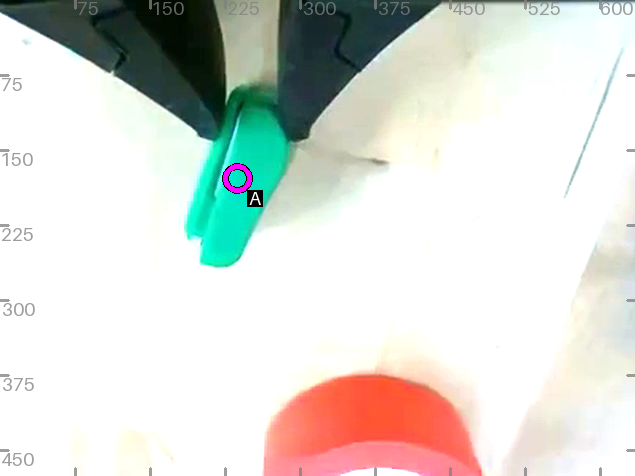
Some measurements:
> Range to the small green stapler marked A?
The small green stapler marked A has a depth from the camera of 107 mm.
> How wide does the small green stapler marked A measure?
To fit around the small green stapler marked A, the fingers should spread 15 mm.
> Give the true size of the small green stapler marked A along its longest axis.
The length of the small green stapler marked A is about 40 mm.
